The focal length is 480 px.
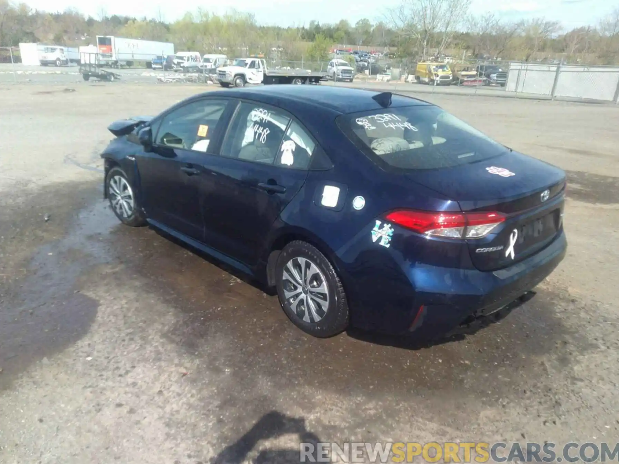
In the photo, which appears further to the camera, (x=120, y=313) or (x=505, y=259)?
(x=120, y=313)

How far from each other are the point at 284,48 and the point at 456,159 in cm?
5661

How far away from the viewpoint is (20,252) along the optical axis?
4.83m

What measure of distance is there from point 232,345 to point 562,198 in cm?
253

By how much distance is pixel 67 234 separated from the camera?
5329 millimetres

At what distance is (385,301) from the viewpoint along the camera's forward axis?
291 centimetres

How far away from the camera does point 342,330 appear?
329cm

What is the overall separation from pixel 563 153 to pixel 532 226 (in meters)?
8.69

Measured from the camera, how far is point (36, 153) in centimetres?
927

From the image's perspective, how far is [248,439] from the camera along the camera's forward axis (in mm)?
2578

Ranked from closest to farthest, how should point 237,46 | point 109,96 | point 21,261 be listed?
point 21,261 < point 109,96 < point 237,46

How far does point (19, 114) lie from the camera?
14809 mm

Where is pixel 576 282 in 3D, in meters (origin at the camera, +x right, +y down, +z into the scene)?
(2.45, 0.46, 4.43)

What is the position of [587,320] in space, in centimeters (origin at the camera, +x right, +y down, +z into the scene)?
(219, 70, 380)

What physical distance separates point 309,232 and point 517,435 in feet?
5.50

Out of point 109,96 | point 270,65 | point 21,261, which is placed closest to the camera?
point 21,261

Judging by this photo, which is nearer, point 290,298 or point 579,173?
point 290,298

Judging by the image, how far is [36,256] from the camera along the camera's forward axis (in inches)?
188

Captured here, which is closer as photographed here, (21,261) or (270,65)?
(21,261)

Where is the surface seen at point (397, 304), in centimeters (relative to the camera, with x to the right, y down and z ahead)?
(52, 43, 286)

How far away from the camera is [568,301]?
410 centimetres

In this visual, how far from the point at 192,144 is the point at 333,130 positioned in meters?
1.56

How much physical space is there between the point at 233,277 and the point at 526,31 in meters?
71.9
